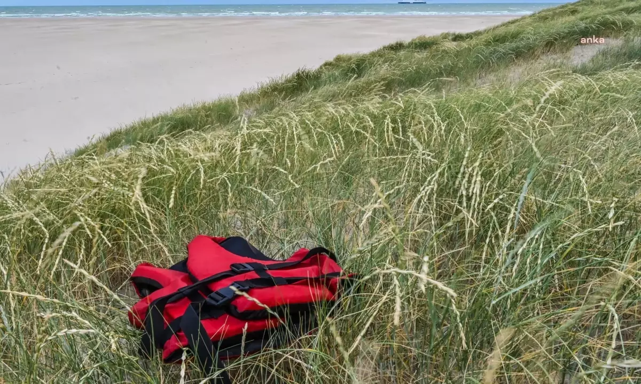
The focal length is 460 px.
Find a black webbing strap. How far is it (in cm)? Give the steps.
Location: (279, 264)
Opposite edges: (231, 269), (332, 253)
Span in the image = sqrt((332 - 231)^2 + (269 - 253)^2) = 102 px
Actual span ≈ 24.2 cm
Depth = focal length * actual span / span in the image = 460 * 24.2 / 102 = 109.1 cm
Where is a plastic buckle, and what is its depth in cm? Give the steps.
Location: (224, 295)
Opposite edges: (207, 302), (248, 287)
Span in the image = sqrt((248 - 207)^2 + (302 - 287)^2) = 44 px
Actual span ≈ 9.5 cm
Depth = focal length * actual span / span in the image = 460 * 9.5 / 44 = 99.3 cm
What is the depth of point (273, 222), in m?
1.411
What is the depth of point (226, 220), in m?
1.443
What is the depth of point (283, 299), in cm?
98.6
